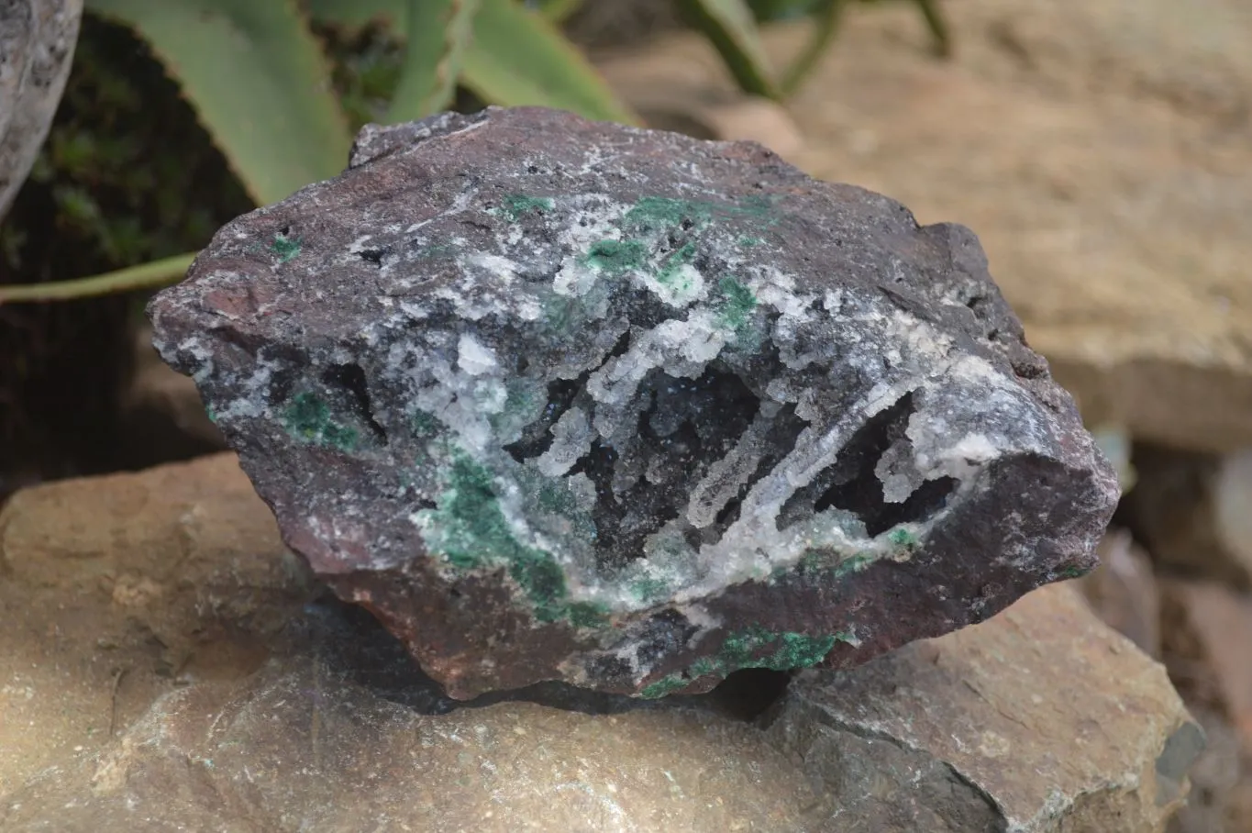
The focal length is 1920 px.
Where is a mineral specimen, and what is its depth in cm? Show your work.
Pixel: (631, 408)
Edge pixels: (150, 311), (1112, 491)
Apparent span = √((1112 − 150)² + (491 − 311)²) = 979 px
Real span ≈ 17.5 cm
Depth = focal length × real span / apparent span = 1920 × 17.5 / 979 = 34.3 cm
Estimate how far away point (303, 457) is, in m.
0.332
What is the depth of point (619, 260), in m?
0.348
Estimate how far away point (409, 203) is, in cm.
35.5
